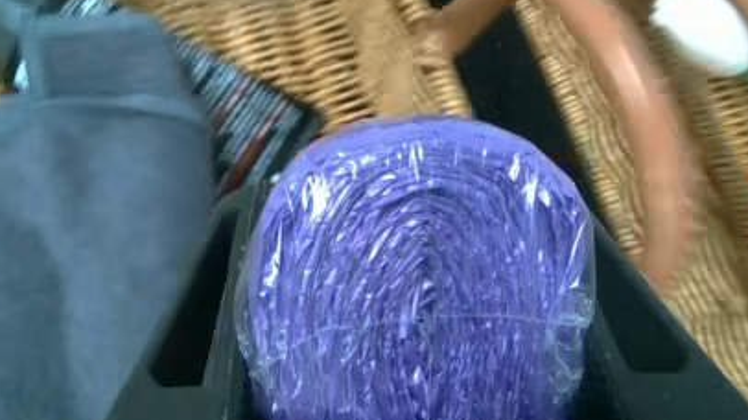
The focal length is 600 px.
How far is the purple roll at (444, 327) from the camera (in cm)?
8.2
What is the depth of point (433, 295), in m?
0.076
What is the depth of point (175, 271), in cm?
17.4
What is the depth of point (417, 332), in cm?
7.5
